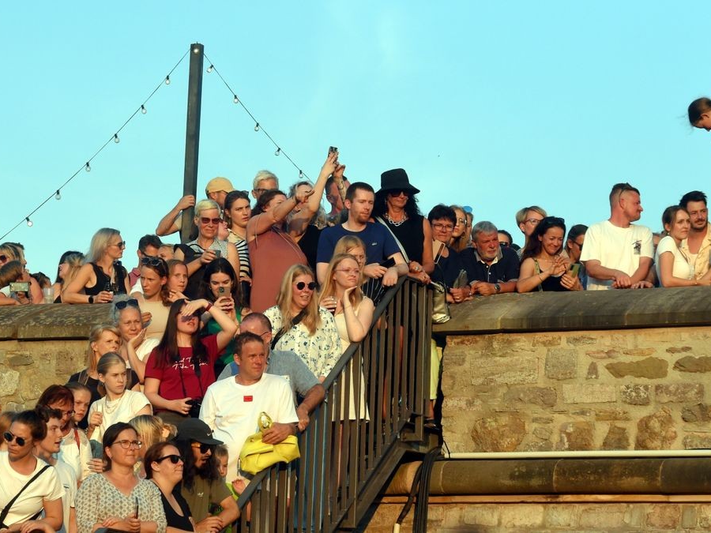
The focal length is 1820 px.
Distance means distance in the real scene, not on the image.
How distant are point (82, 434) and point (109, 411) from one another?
0.35 meters

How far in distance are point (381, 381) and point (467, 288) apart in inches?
69.8

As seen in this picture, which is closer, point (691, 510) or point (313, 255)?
point (691, 510)

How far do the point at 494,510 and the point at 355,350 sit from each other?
5.36 feet

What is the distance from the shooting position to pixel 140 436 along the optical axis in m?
10.8

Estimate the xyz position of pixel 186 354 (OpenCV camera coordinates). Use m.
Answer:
(-1.15, 0.60, 12.36)

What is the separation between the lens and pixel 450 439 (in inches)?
514

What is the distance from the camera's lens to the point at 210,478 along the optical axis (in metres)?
10.7

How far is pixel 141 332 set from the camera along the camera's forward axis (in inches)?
504

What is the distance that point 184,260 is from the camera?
14.0 m

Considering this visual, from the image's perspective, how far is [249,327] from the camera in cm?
1153

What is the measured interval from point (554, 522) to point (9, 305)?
220 inches

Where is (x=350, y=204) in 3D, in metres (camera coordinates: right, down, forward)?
(-0.04, -0.45, 13.17)

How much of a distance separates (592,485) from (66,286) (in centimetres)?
488

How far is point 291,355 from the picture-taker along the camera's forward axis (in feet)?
38.8

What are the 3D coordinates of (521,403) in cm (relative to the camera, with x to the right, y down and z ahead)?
(117, 96, 1282)

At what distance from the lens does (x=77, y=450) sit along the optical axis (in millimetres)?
11409

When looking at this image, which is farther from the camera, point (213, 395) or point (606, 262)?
point (606, 262)

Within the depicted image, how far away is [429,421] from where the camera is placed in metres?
12.8

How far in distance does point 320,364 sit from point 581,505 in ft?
6.50

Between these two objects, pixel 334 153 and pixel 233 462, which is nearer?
pixel 233 462
